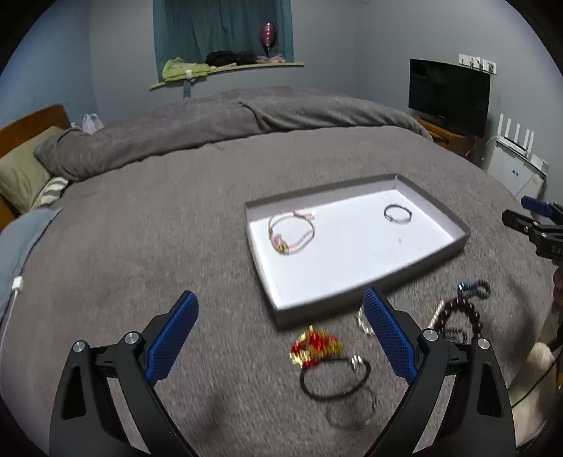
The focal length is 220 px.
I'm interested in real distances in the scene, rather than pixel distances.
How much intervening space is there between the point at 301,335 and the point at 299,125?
0.727 metres

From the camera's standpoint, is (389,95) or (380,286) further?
(389,95)

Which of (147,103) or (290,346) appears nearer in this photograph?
(290,346)

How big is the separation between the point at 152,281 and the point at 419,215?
16.59 inches

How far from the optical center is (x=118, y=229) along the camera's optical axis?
1.162 ft

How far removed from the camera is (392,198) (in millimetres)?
352

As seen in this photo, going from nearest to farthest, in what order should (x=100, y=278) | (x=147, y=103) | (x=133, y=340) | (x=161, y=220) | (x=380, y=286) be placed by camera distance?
(x=133, y=340) < (x=380, y=286) < (x=100, y=278) < (x=161, y=220) < (x=147, y=103)

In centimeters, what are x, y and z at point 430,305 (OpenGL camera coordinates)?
(16.4, -8.1, -18.9)

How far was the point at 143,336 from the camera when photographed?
6.6 cm

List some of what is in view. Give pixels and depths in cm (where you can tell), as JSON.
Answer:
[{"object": "white floor", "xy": [417, 232], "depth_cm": 27.8}, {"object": "black cord bracelet", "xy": [334, 381]}, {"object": "thin silver wire bangle", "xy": [397, 213]}, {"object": "grey bed cover", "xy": [141, 246], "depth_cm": 31.0}, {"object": "thin dull ring-shaped bracelet", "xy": [350, 411]}]

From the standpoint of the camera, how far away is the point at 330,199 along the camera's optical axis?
35.0 centimetres

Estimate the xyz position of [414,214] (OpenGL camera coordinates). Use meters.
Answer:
(0.221, 0.030, -0.312)

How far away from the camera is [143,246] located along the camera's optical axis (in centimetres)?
31.1

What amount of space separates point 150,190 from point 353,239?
481mm

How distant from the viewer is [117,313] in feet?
0.687

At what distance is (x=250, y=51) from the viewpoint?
197.6 centimetres

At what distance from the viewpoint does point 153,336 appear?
0.221 feet

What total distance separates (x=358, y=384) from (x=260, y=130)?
2.509 feet
